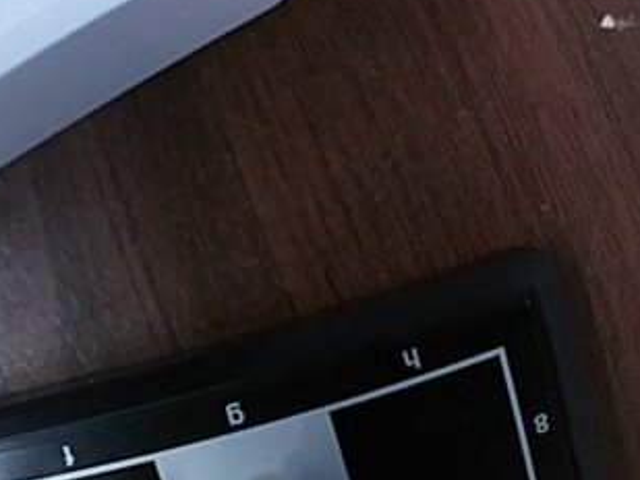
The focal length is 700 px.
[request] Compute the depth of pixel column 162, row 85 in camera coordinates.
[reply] 5.3 in
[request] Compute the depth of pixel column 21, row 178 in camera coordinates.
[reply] 5.2 in
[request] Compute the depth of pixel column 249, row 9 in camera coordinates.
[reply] 4.9 in
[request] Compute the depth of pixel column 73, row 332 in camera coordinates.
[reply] 5.2 in
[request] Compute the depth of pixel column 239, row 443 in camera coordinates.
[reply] 4.6 in
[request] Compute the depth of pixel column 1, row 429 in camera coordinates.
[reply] 4.5 in
